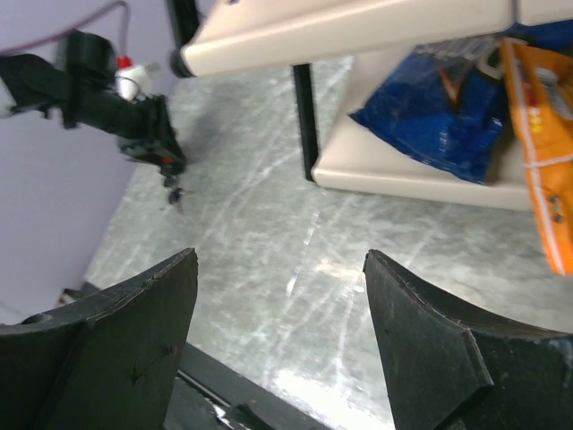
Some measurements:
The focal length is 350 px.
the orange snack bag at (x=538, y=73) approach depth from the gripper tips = 0.157 meters
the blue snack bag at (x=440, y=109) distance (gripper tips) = 0.234 meters
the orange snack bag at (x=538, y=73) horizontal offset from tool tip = right by 0.181 meters
